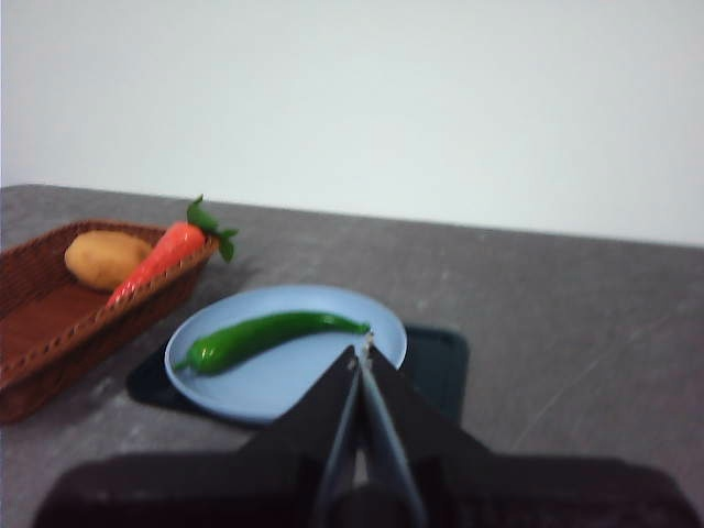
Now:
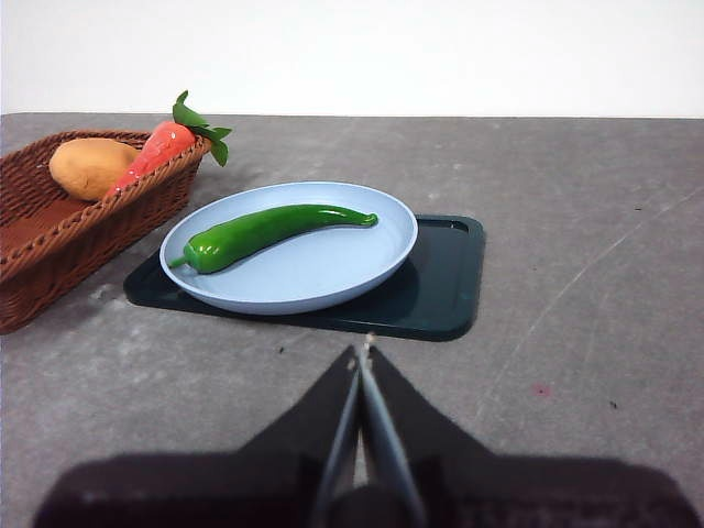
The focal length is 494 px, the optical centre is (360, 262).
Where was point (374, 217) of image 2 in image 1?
[366, 325]
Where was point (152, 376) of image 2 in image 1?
hidden
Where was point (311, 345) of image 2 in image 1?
hidden
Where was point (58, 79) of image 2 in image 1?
[76, 160]
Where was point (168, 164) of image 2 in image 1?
[179, 264]
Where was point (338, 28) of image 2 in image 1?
[343, 139]
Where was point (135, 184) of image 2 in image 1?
[148, 284]
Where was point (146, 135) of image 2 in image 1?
[159, 231]
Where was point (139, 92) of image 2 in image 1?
[152, 178]
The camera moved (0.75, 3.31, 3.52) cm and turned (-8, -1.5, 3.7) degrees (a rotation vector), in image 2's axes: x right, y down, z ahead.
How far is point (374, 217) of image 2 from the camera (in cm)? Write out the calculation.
Same point in image 1: (366, 325)
Lens distortion: small
With the camera's turn undone = (366, 325) rotated by (8, 1.5, -3.7) degrees = (381, 255)
Disparity in y = 255 - 217 = 38 px
Pixels from centre = 255 - 262 = -7 px
Depth = (focal length * move down - pixels from centre * move ahead) / disparity = (494 * 3.31 - (-7) * 3.52) / 38 = (1635.14 - (-24.64)) / 38 = 1659.78 / 38 = 43.7 cm
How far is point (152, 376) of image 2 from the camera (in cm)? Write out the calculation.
Same point in image 1: hidden, so can't triangulate
Depth ≈ 30.4 cm
